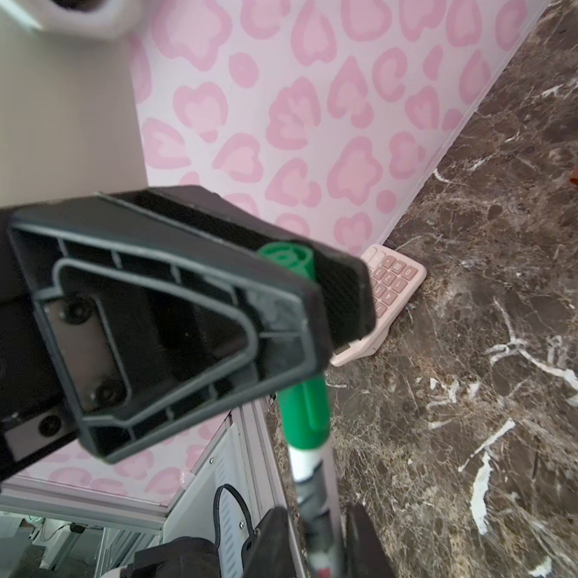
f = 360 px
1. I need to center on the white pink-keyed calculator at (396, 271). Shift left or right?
Right
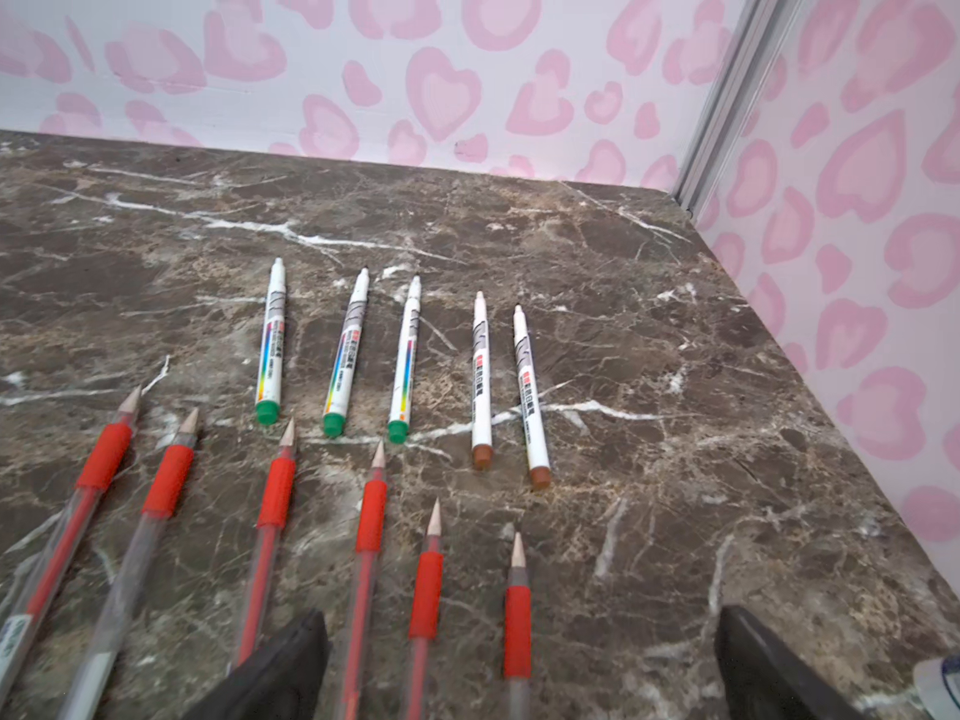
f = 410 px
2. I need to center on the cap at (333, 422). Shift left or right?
Left
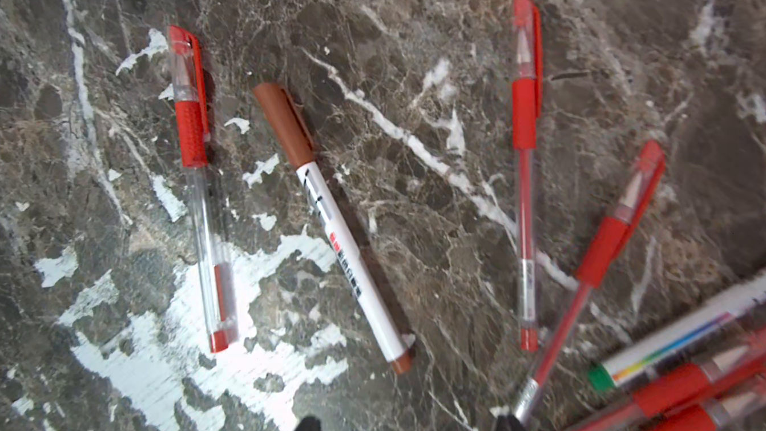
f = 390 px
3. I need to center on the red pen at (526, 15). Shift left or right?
Right
